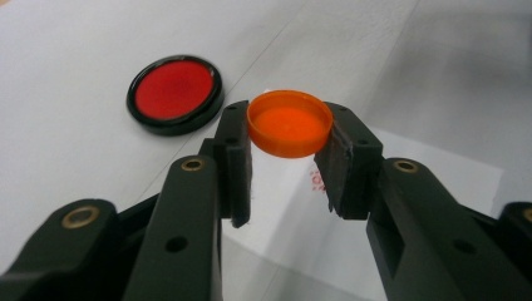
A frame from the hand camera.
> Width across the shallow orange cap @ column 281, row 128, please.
1.0 in
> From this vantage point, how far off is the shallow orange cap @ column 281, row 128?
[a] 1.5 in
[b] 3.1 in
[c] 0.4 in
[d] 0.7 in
[b] 3.1 in
